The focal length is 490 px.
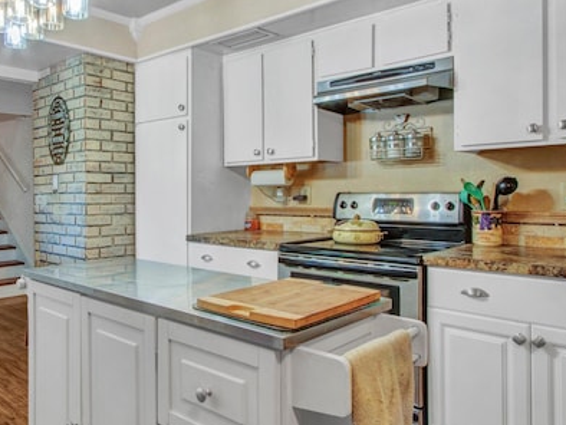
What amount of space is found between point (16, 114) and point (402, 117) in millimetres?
4376

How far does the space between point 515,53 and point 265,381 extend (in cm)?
205

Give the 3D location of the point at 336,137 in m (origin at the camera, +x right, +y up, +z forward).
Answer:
(0.34, 0.50, 3.25)

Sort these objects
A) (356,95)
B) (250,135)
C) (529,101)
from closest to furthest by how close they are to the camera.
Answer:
(529,101)
(356,95)
(250,135)

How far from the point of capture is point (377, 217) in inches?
122

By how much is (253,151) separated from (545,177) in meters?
1.71

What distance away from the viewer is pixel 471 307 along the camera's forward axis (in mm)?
2224

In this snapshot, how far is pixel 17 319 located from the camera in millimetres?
4507

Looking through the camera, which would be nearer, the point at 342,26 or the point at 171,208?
the point at 342,26

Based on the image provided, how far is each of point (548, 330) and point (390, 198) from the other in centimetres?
119

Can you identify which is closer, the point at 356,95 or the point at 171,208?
the point at 356,95

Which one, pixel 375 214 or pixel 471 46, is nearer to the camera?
pixel 471 46

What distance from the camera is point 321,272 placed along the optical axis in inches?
104

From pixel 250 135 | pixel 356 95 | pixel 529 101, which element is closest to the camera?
pixel 529 101

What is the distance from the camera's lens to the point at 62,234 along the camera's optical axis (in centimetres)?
367

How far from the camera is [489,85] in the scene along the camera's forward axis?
2.47 metres

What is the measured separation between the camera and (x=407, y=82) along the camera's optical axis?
2598mm

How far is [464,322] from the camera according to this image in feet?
7.37

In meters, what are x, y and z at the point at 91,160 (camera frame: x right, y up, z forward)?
(-1.42, 0.39, 3.45)

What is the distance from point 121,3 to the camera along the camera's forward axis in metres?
3.26

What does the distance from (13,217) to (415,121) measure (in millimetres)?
5211

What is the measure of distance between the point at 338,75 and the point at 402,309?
1413 mm

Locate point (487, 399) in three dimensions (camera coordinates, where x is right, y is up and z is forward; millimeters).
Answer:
(840, -777, 2225)
